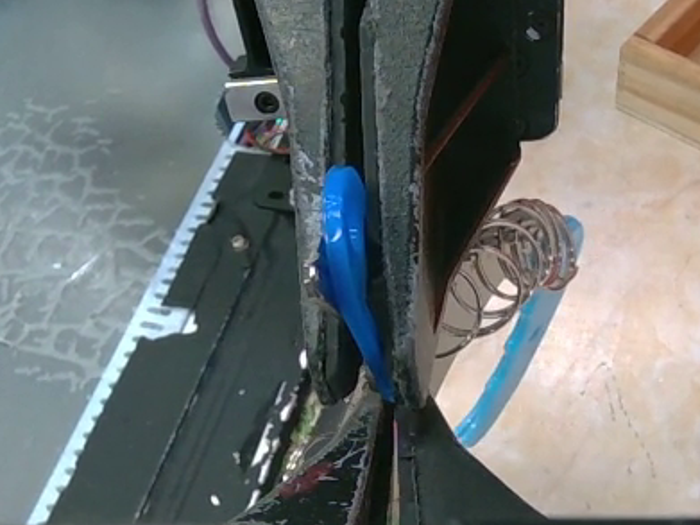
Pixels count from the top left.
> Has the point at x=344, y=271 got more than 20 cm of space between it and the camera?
No.
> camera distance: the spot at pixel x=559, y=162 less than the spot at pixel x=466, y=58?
No.
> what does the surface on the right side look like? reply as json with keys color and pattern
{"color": "beige", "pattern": "mottled"}
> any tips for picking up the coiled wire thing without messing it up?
grip gently, don't stretch the coils
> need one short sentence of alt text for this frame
Wrist view of a dark gripper with a glossy blue piece at its jaws, and a metal coil and a translucent blue strip beside it.
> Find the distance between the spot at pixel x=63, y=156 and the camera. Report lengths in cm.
56.7 cm.
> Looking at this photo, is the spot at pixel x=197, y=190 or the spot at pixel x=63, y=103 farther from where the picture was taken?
The spot at pixel x=63, y=103.
